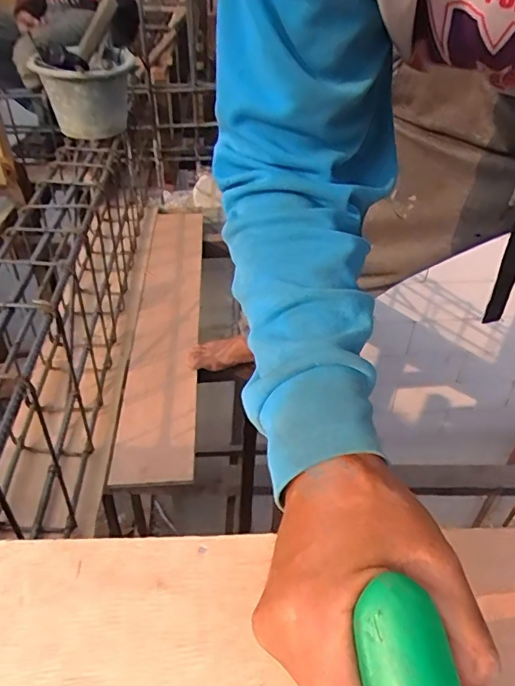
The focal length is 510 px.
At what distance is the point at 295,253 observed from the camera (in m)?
0.31

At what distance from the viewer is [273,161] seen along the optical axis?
33.2cm

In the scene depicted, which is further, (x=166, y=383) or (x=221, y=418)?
(x=221, y=418)

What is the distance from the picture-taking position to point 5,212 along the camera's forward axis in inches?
65.15

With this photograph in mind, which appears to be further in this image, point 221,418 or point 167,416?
point 221,418

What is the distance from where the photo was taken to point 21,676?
29.3 centimetres

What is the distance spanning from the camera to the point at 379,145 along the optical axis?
35.9 centimetres

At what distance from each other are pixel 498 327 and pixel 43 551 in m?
2.21

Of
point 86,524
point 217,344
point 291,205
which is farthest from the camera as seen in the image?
point 217,344

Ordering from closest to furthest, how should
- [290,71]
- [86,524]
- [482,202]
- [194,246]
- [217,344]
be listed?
[290,71] < [482,202] < [86,524] < [217,344] < [194,246]

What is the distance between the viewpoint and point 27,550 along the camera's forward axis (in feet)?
1.14

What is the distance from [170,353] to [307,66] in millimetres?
948

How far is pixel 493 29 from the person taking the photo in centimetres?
27.7

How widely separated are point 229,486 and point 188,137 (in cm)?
172.1

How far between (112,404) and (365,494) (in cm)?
91.8

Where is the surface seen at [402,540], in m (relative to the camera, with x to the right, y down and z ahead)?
(0.056, 0.076, 0.196)

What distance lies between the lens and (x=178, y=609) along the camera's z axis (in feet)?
1.06

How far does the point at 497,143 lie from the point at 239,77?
406 millimetres

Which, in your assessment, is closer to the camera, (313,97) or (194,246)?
(313,97)

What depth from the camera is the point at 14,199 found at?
1.66 m

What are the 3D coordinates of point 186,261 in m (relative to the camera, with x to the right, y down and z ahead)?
(-0.213, -0.245, 1.520)

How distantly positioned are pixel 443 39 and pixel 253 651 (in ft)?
1.26

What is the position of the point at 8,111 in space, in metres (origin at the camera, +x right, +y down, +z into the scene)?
(-0.895, -0.833, 1.823)
